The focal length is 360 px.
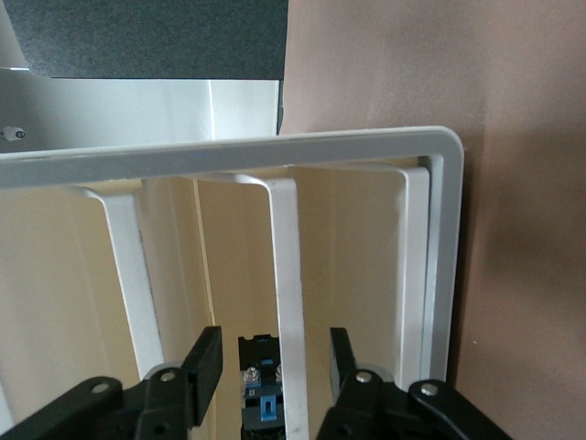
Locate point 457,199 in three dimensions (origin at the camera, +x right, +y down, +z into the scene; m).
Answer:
(0.079, -0.012, 0.173)

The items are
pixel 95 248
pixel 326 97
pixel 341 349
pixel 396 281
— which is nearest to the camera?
pixel 341 349

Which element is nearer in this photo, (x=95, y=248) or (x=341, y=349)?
(x=341, y=349)

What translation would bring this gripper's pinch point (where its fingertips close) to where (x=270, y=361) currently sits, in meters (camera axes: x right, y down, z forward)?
(-0.004, 0.014, 0.031)

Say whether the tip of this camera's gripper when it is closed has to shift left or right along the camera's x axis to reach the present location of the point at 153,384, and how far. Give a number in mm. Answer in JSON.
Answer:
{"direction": "left", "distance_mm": 35}

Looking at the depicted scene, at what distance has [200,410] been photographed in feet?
0.418

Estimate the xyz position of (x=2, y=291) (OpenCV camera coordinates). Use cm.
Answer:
(-13.8, 3.2, 16.6)

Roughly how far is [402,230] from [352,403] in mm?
109

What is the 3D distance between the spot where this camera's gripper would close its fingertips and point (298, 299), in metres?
0.030

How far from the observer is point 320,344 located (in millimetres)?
262

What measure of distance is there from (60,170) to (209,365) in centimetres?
9.3

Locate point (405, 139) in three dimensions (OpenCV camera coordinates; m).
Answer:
(0.049, -0.038, 0.160)

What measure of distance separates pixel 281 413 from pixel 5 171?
0.563ft

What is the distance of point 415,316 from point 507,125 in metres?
0.105

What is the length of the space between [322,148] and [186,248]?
197 millimetres

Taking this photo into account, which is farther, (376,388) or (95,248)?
(95,248)

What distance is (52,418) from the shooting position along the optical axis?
0.306 feet

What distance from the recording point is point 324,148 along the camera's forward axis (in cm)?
15.1

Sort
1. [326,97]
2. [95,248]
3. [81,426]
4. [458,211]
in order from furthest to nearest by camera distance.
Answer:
[326,97] > [95,248] > [458,211] > [81,426]

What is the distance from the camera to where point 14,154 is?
0.424ft

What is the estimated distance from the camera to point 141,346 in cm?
16.1

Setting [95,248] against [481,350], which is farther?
[95,248]

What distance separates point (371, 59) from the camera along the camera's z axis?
27.1cm

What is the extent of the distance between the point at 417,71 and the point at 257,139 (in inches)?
5.01

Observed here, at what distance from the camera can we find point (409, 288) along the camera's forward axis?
0.620 feet

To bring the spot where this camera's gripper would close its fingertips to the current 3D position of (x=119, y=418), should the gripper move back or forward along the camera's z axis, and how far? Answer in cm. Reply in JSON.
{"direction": "back", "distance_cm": 6.1}

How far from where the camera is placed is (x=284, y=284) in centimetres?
16.2
